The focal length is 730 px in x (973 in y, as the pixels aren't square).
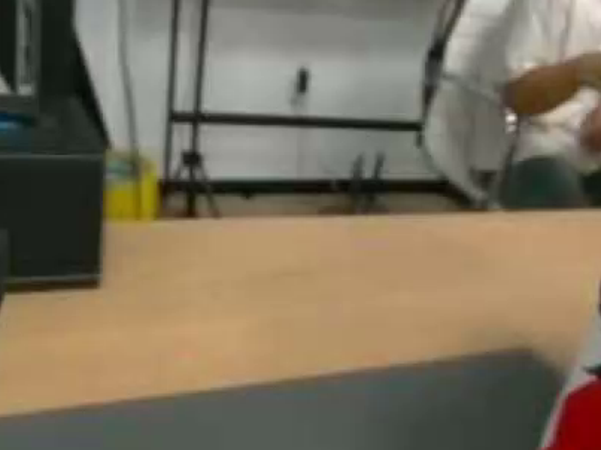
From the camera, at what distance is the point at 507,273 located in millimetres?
795

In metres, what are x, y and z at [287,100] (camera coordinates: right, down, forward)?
(-0.067, -0.426, 3.384)

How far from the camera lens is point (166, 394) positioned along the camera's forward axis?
0.497m

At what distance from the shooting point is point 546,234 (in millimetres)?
919

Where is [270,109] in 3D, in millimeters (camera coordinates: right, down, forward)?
(-141, -393, 3361)

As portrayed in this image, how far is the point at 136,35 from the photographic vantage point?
2.910m

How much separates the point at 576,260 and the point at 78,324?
0.577 metres

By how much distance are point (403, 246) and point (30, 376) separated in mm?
438

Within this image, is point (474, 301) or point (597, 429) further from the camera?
point (474, 301)

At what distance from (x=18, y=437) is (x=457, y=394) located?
327mm

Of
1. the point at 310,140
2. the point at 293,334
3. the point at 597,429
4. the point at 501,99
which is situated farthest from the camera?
the point at 310,140

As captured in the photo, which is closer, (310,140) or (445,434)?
(445,434)

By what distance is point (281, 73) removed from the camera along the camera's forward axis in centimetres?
333.5

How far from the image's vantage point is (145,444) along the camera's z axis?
44.7 centimetres

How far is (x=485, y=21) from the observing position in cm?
243.4

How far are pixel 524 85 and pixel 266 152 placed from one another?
1.472m

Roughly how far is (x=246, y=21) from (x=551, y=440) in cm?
279.9

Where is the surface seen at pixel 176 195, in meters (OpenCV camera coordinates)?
(-0.469, -0.080, 2.727)

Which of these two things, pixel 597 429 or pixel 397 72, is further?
pixel 397 72

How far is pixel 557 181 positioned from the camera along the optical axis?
2.174 m

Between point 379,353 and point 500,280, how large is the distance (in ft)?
0.739

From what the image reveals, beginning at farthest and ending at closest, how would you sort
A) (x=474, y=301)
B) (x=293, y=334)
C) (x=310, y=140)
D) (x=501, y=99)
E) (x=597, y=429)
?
(x=310, y=140) → (x=501, y=99) → (x=474, y=301) → (x=293, y=334) → (x=597, y=429)

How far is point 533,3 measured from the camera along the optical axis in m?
2.210
